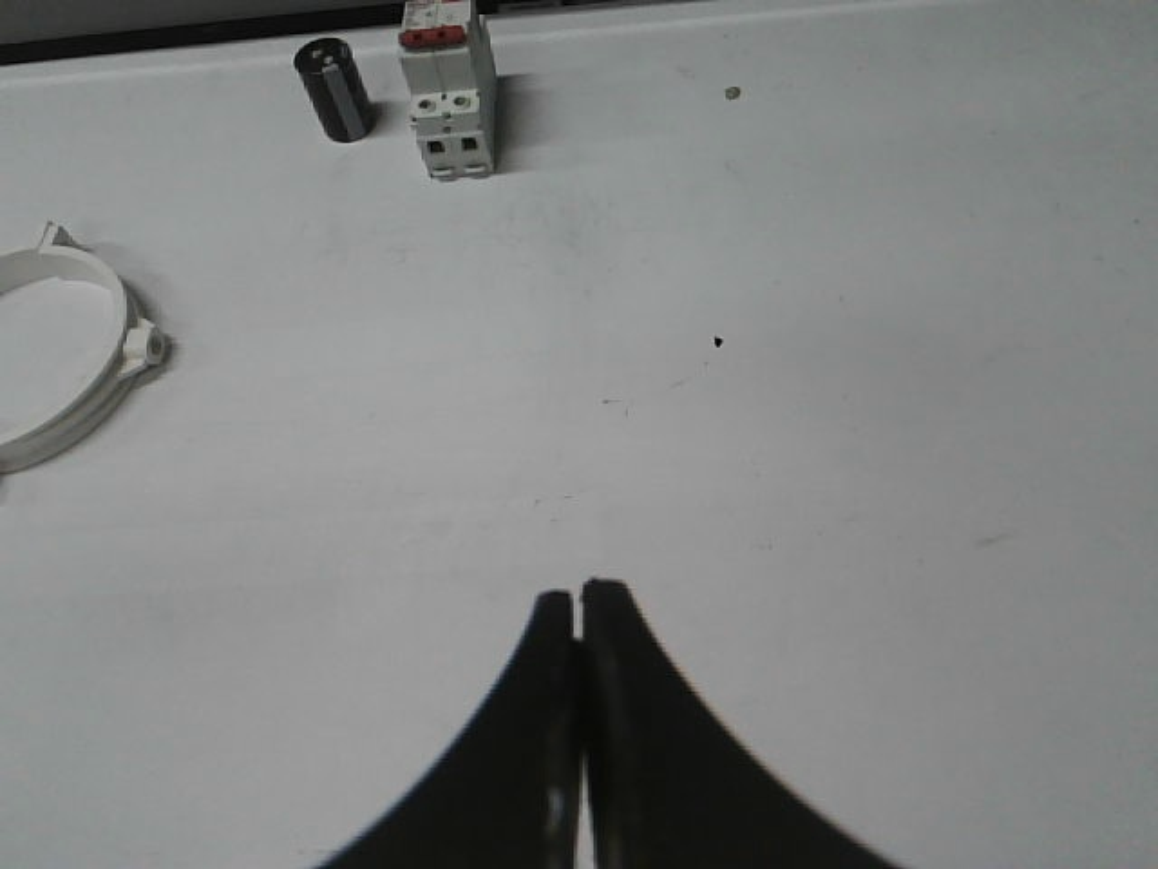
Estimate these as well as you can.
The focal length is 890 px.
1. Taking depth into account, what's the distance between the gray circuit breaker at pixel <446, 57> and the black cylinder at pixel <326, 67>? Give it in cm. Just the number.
7.3
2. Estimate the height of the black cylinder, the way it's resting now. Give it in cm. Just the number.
4.6
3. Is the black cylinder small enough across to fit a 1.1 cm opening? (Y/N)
N
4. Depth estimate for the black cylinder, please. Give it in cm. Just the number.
46.2
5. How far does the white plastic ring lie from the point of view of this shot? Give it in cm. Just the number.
41.7
